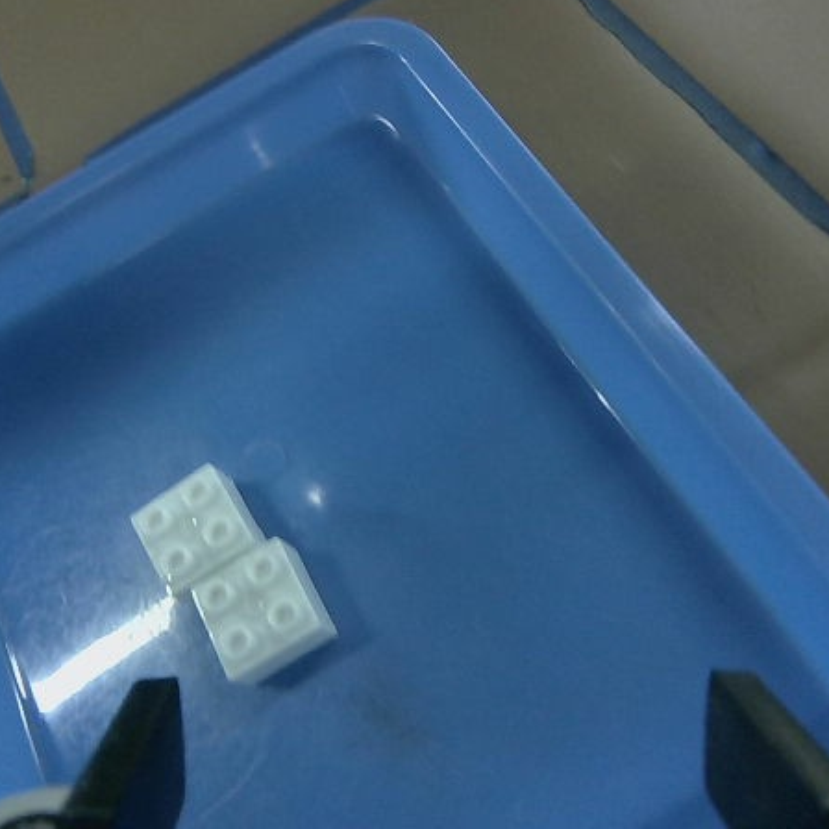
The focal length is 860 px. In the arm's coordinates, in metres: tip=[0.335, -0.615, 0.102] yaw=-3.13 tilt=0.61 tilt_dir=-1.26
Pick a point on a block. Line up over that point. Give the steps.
Block: pixel (263, 611)
Spot straight below the gripper: (490, 736)
Error right in the image ≈ -0.063 m
Error up in the image ≈ 0.035 m
Image right, in the arm's axes = (cos(yaw), sin(yaw)) = (cos(-3.13), sin(-3.13)) = (-1.000, -0.012)
Image up, in the arm's axes = (-sin(yaw), cos(yaw)) = (0.012, -1.000)
Move = error right × image right + error up × image up = -0.063 × (-1.000, -0.012) + 0.035 × (0.012, -1.000) = (0.063, -0.034) m
Goal = tip + move = (0.335, -0.615) + (0.063, -0.034) = (0.398, -0.649) m
Distance to move = √(0.063² + (-0.034)²) = 0.072 m
Lined up before the move (within 0.02 m)? 0.072 ≥ 0.02, so no
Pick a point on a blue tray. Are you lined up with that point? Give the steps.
Blue tray: pixel (324, 287)
Spot straight below the gripper: (490, 736)
Error right in the image ≈ -0.049 m
Error up in the image ≈ 0.157 m
Image right, in the arm's axes = (cos(yaw), sin(yaw)) = (cos(-3.13), sin(-3.13)) = (-1.000, -0.012)
Image up, in the arm's axes = (-sin(yaw), cos(yaw)) = (0.012, -1.000)
Move = error right × image right + error up × image up = -0.049 × (-1.000, -0.012) + 0.157 × (0.012, -1.000) = (0.051, -0.156) m
Goal = tip + move = (0.335, -0.615) + (0.051, -0.156) = (0.386, -0.771) m
Distance to move = √(0.051² + (-0.156)²) = 0.164 m
Lined up (within 0.02 m)? 0.164 ≥ 0.02, so no
